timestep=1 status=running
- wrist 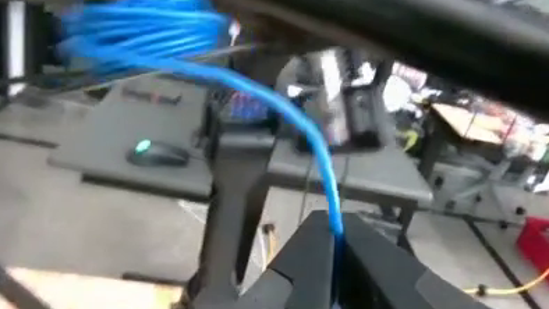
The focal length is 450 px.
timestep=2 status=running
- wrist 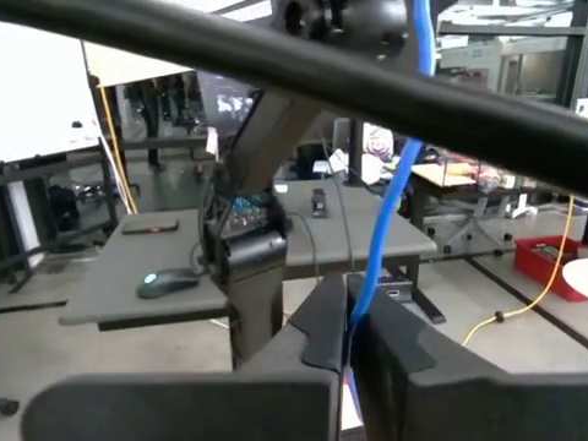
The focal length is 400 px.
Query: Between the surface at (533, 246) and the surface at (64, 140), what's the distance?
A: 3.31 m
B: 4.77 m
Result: A
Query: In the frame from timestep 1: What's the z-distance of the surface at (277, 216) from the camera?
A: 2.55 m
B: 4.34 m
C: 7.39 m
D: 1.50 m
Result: A
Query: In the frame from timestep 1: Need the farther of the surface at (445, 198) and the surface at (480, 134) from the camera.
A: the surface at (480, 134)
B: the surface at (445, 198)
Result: B
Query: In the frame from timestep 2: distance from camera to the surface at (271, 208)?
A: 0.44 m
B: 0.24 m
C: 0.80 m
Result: A
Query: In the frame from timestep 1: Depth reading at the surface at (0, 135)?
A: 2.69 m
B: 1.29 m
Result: A
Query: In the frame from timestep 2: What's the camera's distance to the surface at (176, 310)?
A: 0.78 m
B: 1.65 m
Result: A
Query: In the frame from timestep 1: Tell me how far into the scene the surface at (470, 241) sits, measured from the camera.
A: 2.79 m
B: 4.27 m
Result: A
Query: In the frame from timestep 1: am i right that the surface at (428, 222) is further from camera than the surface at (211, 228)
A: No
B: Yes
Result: B
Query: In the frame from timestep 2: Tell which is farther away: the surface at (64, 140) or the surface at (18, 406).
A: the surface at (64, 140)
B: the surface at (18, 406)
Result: A
